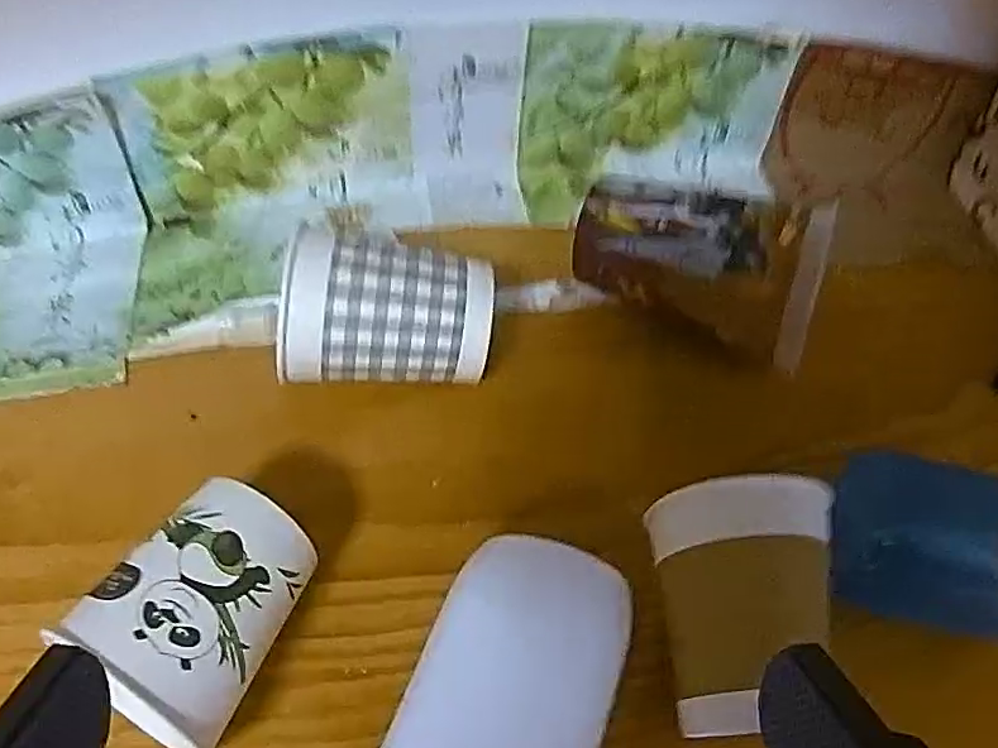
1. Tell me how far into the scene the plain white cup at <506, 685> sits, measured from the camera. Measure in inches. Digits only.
9.1
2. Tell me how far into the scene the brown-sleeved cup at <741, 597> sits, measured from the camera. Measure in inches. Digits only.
9.4
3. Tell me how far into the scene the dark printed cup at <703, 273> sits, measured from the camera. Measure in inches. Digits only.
12.5
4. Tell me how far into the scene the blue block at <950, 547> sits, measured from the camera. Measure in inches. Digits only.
9.8
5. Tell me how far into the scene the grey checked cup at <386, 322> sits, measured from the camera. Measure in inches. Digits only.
12.1
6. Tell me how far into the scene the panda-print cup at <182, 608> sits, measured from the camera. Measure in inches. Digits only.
9.2
